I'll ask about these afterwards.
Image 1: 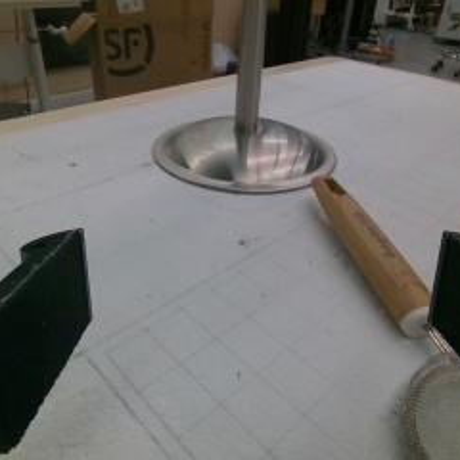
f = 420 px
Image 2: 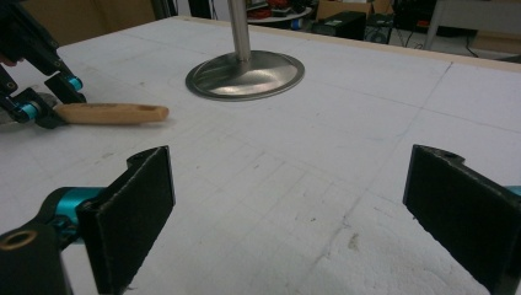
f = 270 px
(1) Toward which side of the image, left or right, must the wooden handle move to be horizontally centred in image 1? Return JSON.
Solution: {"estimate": "left"}
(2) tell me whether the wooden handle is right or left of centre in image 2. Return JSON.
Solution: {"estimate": "left"}
